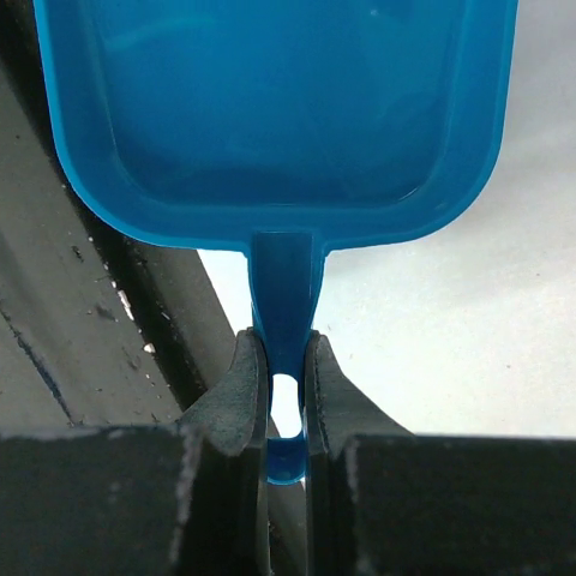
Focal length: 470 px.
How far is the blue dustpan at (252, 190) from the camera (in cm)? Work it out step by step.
True size ≈ 10.5 cm
Endpoints: (76, 190), (479, 190)
Size in the image = 479 − 76 = 403 px
Distance = focal length × true size ÷ size in the image = 470 × 10.5 ÷ 403 = 12.2 cm
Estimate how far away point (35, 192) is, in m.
0.200
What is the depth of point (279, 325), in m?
0.131
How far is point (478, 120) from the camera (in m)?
0.124
